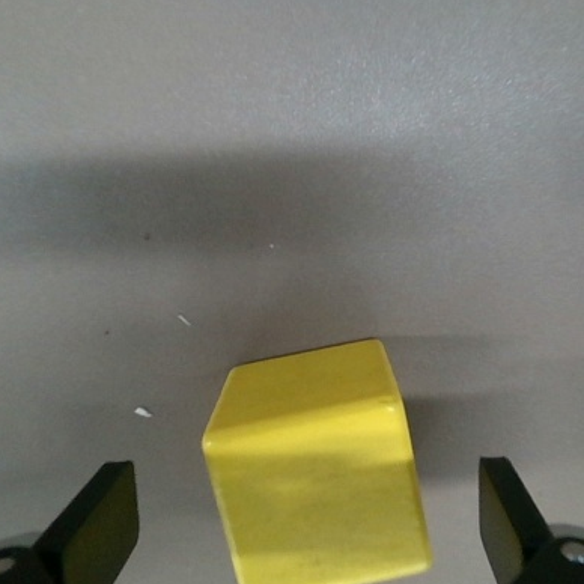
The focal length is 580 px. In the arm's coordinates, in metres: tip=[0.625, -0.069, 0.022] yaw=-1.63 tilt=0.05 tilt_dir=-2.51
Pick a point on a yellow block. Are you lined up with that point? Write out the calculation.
Yellow block: pixel (313, 489)
Going straight down, the gripper lands at: (308, 470)
Offset right in the image ≈ 0.002 m
Offset up in the image ≈ 0.004 m
Image right, in the arm's axes = (cos(yaw), sin(yaw)) = (cos(-1.63), sin(-1.63)) = (-0.059, -0.998)
Image up, in the arm's axes = (-sin(yaw), cos(yaw)) = (0.998, -0.059)
Move = offset right × image right + offset up × image up = 0.002 × (-0.059, -0.998) + 0.004 × (0.998, -0.059) = (0.004, -0.002) m
Target = tip + move = (0.625, -0.069) + (0.004, -0.002) = (0.629, -0.071) m
Distance to move = √(0.004² + (-0.002)²) = 0.004 m
Lined up (within 0.02 m)? 0.004 < 0.02, so yes
